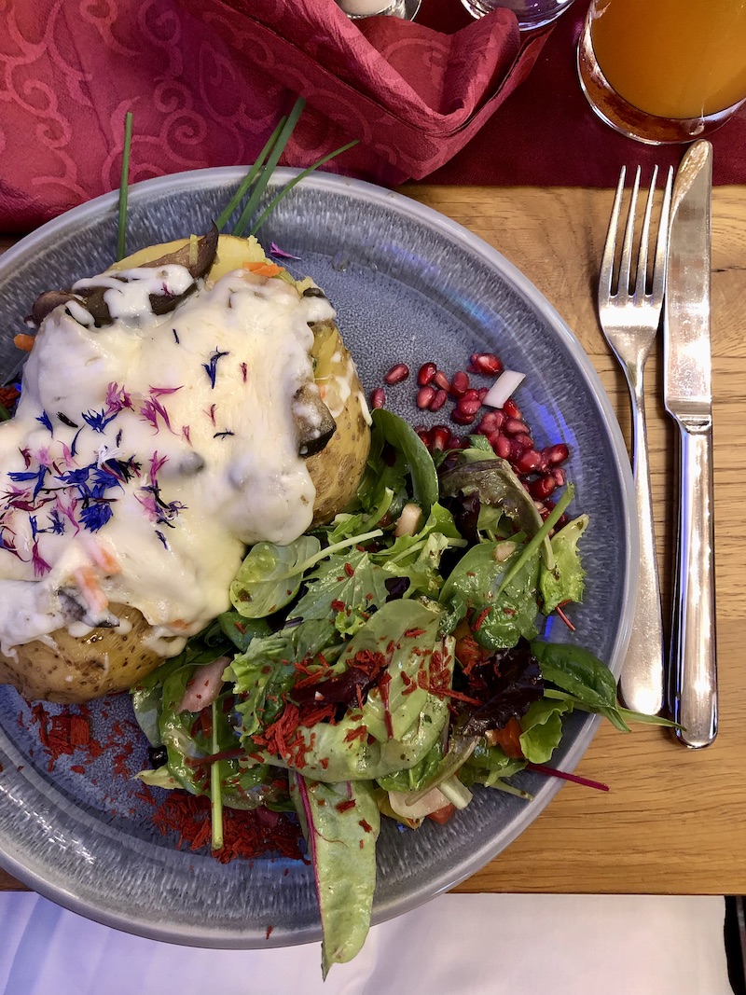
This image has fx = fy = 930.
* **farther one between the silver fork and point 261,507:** The silver fork.
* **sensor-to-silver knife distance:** 35 centimeters.
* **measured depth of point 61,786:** 34 centimeters.
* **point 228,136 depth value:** 35 centimeters.
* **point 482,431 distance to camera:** 35 centimeters.
